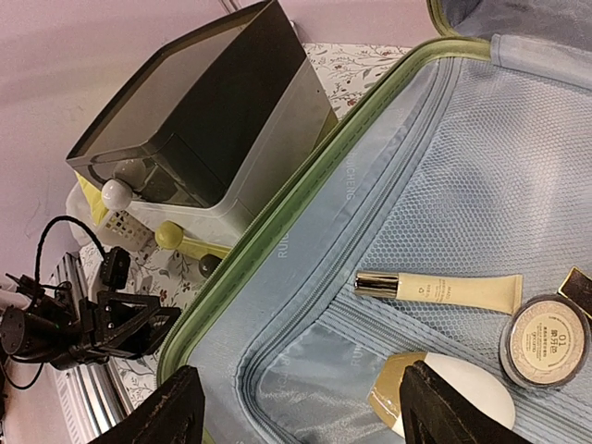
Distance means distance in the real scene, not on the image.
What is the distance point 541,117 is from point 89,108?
77.8 centimetres

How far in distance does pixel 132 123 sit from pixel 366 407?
0.282 metres

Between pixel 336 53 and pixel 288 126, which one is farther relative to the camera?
pixel 336 53

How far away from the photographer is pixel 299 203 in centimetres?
23.6

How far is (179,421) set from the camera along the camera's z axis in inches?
2.91

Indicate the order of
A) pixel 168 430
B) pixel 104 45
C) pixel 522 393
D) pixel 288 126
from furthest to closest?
pixel 104 45 > pixel 288 126 > pixel 522 393 > pixel 168 430

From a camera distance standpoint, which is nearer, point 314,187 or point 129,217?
point 314,187

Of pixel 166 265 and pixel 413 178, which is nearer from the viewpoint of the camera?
pixel 413 178

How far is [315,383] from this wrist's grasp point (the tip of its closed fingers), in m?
0.121

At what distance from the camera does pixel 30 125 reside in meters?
0.483

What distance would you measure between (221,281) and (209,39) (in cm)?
24.9

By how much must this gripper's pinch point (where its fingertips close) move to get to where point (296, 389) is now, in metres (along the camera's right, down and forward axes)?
(-0.002, 0.064, 0.103)

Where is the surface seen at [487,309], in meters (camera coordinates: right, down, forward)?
(0.134, 0.063, 0.190)

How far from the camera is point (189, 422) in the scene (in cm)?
8.0

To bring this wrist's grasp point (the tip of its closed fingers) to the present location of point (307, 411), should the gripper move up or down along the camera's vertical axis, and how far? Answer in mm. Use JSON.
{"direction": "down", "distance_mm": 76}

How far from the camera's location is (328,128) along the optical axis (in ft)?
1.111

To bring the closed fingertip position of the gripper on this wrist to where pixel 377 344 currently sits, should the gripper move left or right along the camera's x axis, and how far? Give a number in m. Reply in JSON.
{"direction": "right", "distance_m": 0.054}

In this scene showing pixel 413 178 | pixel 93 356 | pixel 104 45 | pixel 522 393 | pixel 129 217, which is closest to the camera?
pixel 522 393

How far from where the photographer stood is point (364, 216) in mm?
232

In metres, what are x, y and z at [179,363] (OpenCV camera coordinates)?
(-0.086, 0.104, 0.202)

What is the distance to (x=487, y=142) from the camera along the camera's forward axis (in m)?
0.223

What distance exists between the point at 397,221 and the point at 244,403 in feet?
0.550

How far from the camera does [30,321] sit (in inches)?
10.19

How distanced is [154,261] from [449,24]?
51.8cm

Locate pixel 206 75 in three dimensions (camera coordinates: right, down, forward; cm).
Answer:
(-6.2, -9.9, 19.3)

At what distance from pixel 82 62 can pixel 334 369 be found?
0.726 metres

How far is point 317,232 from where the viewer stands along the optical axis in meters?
0.232
